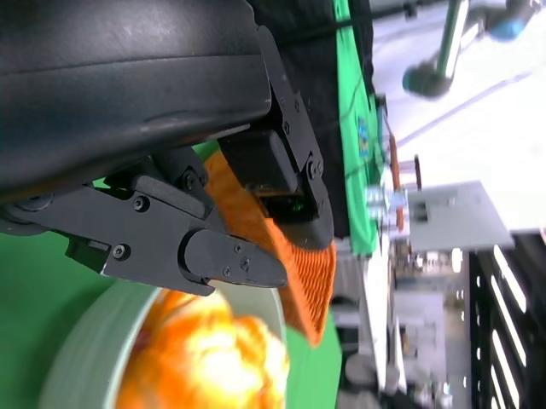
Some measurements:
Prompt: Give me the depth of the surface at (507, 175). Answer in feet. Roughly is fine.
Response: That's 7 feet.

Prompt: Please determine how far apart the surface at (52, 337) and the surface at (373, 78) are. Answer in feet. Roughly is fine.
Response: It comes to 7 feet.

Prompt: Let me know the depth of the surface at (490, 324). Answer in feet. Roughly is fine.
Response: It's about 18 feet away.

Prompt: Give the 3D distance separating the surface at (392, 200) and the surface at (507, 175). Answer in feet. Roughly is fine.
Response: roughly 5 feet

Prompt: whats closer to the camera the surface at (392, 200) or the surface at (373, 78)
Response: The surface at (392, 200) is nearer.

Prompt: From the viewpoint of this shot, is the surface at (362, 37) under 8.3 feet away? Return a boolean.
Response: true

Prompt: does the camera sit more than 0.48 feet from the surface at (52, 337)
Return a boolean.
Response: true

Prompt: What's the as-the-crow-flies distance from the surface at (461, 318) to the surface at (362, 37) in feet? Roughly is fine.
Response: The distance is about 20 feet.

